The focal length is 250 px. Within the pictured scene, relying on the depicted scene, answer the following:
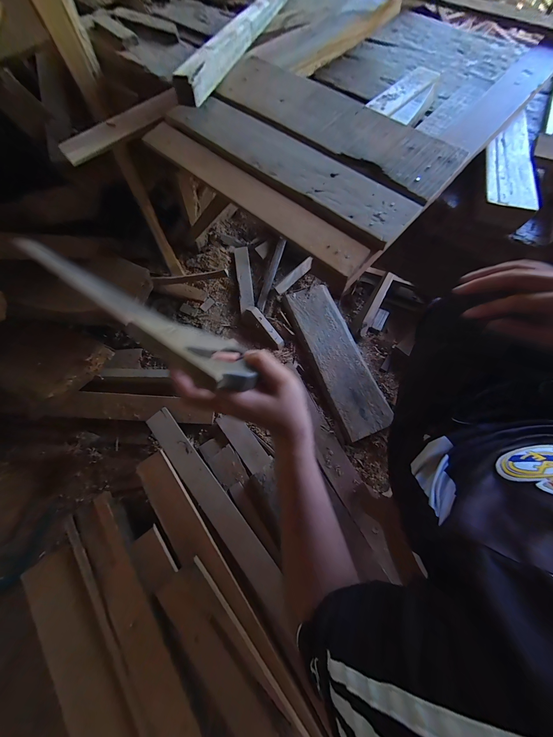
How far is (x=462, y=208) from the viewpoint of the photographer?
1.397 feet

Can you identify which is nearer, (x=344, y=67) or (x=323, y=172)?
(x=323, y=172)

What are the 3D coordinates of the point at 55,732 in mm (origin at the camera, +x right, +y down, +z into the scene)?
(-701, 1157, 790)

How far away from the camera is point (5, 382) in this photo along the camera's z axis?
2.621 feet

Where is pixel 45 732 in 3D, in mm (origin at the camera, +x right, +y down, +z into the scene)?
(-729, 1153, 785)

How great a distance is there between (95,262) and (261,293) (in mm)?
640

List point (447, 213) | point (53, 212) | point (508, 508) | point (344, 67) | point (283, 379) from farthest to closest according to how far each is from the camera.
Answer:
point (53, 212) > point (344, 67) > point (447, 213) > point (283, 379) > point (508, 508)

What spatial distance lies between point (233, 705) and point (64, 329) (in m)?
1.226

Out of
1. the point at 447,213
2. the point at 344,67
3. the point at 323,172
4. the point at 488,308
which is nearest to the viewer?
the point at 488,308

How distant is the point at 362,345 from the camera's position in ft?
3.662

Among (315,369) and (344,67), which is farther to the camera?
(315,369)

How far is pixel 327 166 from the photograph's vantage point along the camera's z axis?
39.3 cm

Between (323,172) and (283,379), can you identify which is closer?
(283,379)

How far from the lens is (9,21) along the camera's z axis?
0.699m

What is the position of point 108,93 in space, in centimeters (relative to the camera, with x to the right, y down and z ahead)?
(-43.4, -71.0, 64.0)

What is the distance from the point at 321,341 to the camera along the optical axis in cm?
106.8

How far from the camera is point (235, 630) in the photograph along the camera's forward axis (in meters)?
0.673

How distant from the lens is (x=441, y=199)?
0.433m

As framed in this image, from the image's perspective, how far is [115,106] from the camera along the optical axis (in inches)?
25.69

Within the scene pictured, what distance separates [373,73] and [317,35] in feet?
0.481

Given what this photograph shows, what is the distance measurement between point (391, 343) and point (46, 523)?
1.500 meters

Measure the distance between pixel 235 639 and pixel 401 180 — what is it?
109.2 cm

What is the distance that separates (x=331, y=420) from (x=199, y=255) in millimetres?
970
